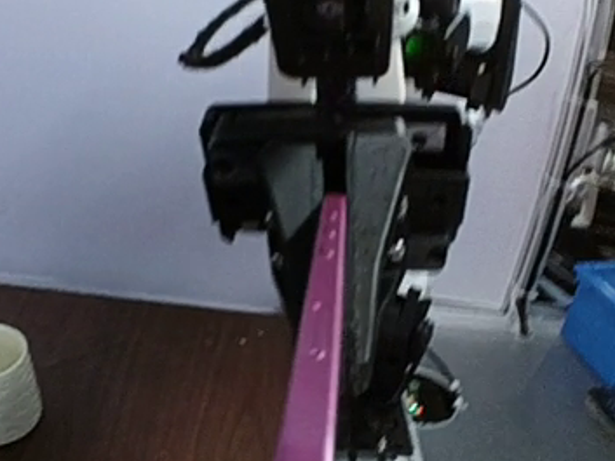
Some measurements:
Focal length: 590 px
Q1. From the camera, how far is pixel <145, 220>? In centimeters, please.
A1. 77.5 centimetres

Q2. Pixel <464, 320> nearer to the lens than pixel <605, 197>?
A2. yes

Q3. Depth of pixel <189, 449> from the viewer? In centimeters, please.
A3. 53.2 centimetres

